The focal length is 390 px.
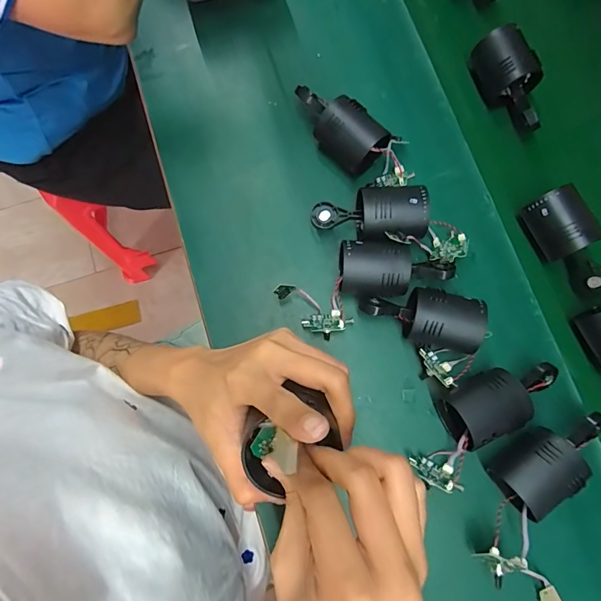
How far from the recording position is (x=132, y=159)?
64.3 cm

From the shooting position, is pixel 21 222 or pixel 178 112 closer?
pixel 178 112

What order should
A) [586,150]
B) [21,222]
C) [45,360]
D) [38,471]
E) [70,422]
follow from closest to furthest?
1. [38,471]
2. [70,422]
3. [45,360]
4. [586,150]
5. [21,222]

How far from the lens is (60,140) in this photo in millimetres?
611

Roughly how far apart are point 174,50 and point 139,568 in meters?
0.533

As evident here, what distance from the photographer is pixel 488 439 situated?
345 millimetres

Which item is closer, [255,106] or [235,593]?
[235,593]

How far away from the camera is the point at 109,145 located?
625 millimetres

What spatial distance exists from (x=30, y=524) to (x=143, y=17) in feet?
1.803

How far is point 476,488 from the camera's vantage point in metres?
0.407

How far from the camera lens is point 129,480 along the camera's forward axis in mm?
246

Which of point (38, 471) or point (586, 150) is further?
point (586, 150)

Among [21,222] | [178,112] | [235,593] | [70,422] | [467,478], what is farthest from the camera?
[21,222]

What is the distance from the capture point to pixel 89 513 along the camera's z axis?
8.62 inches

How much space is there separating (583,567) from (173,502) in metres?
0.404

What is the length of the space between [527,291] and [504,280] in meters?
0.028

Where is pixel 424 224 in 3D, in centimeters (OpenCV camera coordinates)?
(12.5, -7.6, 39.1)

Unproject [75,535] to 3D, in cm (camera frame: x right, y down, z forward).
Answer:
(-12.1, 12.7, 20.8)

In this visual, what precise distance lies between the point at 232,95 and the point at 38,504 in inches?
17.65

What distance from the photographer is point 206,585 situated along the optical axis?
256 millimetres

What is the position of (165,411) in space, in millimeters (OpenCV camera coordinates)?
(-121, 99, 346)

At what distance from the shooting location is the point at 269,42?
0.486 meters

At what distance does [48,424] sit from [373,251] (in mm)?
289
